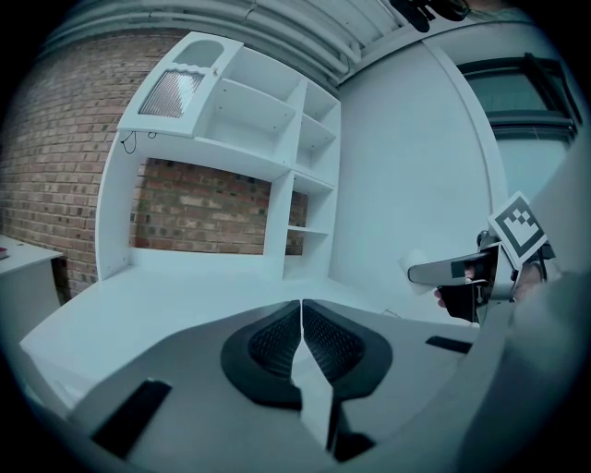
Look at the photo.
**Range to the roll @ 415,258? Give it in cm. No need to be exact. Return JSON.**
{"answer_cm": 17}

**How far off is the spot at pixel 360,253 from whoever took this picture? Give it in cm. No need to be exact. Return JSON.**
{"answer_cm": 91}

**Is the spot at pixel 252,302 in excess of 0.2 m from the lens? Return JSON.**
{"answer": true}

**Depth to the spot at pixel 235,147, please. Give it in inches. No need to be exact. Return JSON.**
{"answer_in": 17}

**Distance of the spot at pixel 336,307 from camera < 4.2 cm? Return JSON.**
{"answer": false}

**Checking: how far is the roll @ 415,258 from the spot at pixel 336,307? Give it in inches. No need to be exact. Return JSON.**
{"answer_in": 7}

